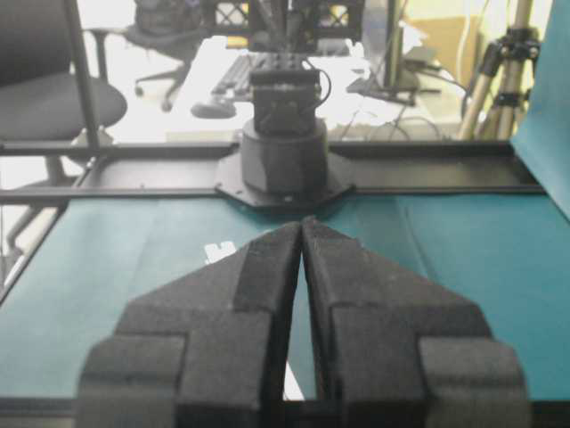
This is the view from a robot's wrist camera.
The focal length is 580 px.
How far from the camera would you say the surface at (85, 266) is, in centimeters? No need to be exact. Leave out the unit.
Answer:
58
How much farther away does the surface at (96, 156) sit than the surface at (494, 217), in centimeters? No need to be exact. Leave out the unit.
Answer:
14
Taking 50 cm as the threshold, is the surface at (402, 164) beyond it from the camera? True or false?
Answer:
true
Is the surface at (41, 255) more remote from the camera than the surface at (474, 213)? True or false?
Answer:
false
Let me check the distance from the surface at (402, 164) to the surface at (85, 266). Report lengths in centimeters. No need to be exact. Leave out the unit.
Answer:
44
